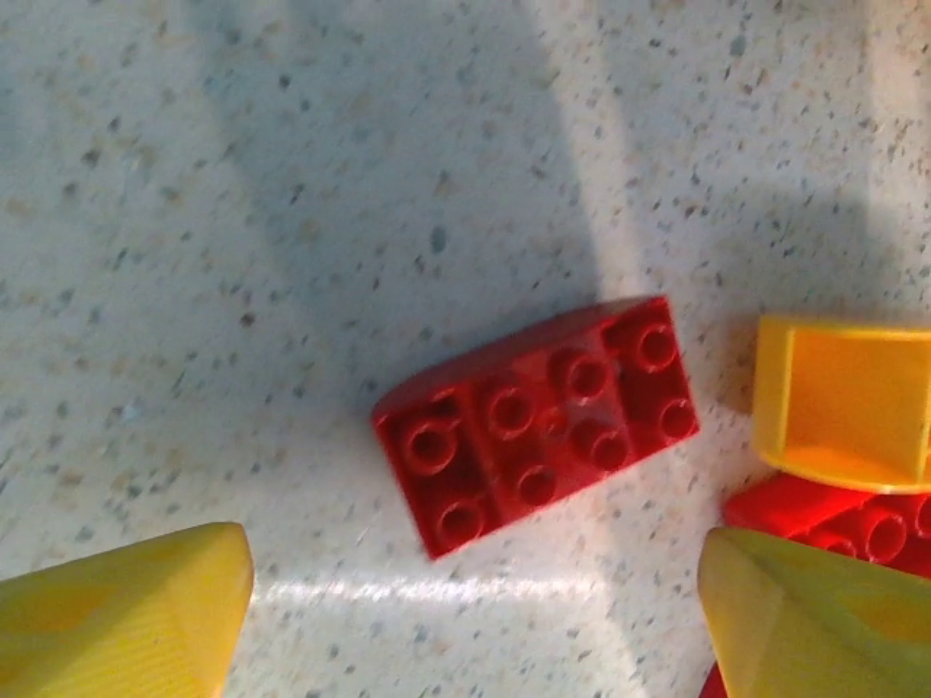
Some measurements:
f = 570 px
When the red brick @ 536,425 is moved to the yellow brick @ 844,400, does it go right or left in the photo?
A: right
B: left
A: right
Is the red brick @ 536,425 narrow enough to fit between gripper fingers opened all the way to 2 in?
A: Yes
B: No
A: Yes
